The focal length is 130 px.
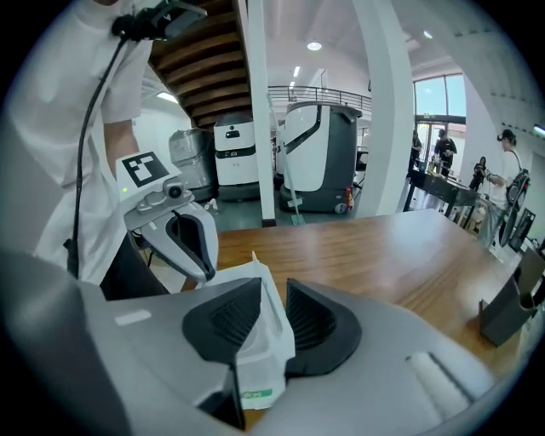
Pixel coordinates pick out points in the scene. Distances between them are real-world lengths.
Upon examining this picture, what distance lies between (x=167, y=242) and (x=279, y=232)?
0.26m

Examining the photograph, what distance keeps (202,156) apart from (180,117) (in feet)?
3.42

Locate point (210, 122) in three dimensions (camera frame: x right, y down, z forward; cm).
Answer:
(-118.0, -172.8, 192.7)

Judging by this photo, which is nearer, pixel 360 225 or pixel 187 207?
pixel 187 207

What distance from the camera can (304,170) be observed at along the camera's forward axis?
111.1 cm

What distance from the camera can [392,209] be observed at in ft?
2.57

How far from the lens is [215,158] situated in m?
1.44

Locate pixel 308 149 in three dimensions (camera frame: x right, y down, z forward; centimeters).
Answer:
(29.6, -57.0, 102.0)

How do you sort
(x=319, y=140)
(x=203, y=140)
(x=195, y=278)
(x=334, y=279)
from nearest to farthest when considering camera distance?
1. (x=195, y=278)
2. (x=334, y=279)
3. (x=319, y=140)
4. (x=203, y=140)

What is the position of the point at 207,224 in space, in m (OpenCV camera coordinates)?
(-0.093, 0.013, 0.166)

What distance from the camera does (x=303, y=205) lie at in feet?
4.16

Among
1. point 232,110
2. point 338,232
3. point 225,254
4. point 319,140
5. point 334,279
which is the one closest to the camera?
point 334,279

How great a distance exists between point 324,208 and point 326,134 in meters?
0.68

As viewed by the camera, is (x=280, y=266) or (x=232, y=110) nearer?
(x=280, y=266)

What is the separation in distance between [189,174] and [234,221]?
108.1 centimetres

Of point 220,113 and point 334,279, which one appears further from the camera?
point 220,113

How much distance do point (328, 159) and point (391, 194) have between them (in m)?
0.59

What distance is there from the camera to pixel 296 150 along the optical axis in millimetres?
1048

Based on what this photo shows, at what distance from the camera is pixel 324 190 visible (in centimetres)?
116.0

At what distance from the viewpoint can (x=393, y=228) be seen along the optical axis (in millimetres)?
317

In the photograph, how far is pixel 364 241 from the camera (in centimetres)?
28.8

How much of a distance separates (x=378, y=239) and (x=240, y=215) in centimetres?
128.5

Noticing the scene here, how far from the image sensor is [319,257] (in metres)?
0.26
